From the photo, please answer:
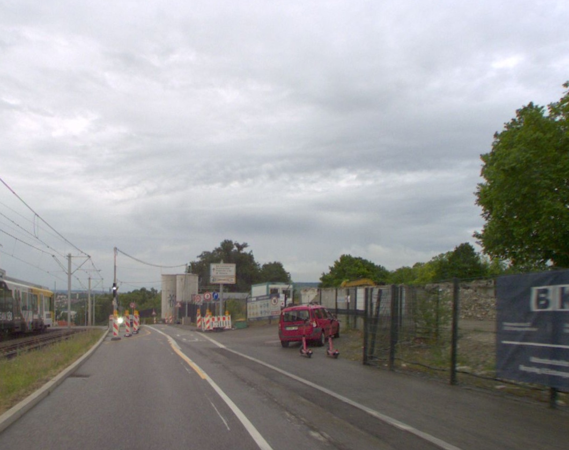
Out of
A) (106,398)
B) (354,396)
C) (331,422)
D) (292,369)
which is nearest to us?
(331,422)

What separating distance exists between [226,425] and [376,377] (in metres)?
5.94

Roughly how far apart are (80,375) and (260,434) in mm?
7259

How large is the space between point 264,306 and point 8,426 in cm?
3151

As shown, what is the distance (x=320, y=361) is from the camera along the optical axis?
15842 millimetres

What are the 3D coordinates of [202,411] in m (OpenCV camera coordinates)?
(-1.25, 2.82, 7.70)

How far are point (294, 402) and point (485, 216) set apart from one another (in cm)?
6469

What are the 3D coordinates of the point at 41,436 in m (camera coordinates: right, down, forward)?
(-3.04, 2.59, 5.78)

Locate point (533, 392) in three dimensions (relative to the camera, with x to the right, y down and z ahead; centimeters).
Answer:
(421, 296, 1003)

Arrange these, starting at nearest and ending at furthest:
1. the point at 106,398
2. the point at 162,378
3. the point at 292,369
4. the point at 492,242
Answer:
the point at 106,398 < the point at 162,378 < the point at 292,369 < the point at 492,242

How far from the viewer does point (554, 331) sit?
8751 mm

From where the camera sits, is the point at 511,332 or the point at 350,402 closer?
the point at 350,402

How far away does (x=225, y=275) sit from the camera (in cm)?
3921

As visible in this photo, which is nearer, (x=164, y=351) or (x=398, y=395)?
(x=398, y=395)

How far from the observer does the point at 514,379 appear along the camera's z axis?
944 cm

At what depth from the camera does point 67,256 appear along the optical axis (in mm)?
47306

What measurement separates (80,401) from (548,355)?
7.45 m

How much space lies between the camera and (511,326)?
9.70 metres

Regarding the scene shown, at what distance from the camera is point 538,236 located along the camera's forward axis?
62.7 metres

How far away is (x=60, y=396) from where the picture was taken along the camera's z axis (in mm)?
8673

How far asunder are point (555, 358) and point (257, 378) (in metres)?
5.70

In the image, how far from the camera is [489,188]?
6992cm

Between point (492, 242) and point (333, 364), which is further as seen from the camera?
point (492, 242)
